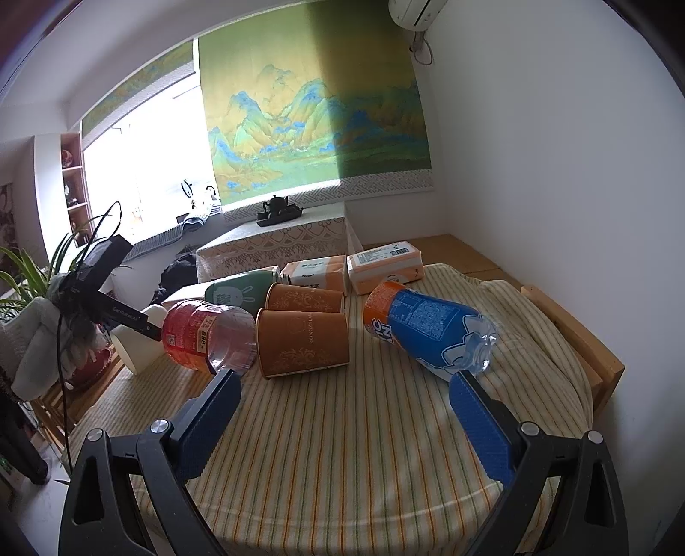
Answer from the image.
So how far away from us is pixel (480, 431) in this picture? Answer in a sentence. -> The distance from the camera to pixel (480, 431) is 74 millimeters.
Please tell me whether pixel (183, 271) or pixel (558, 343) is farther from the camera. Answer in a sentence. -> Of pixel (183, 271) and pixel (558, 343), the camera is farther from pixel (183, 271).
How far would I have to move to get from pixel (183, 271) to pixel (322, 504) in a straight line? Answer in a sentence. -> A straight line from pixel (183, 271) to pixel (322, 504) would be 1488 millimeters long.
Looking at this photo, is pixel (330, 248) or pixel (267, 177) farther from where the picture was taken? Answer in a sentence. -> Comparing how far pixel (330, 248) and pixel (267, 177) are from the camera, the farther is pixel (267, 177).
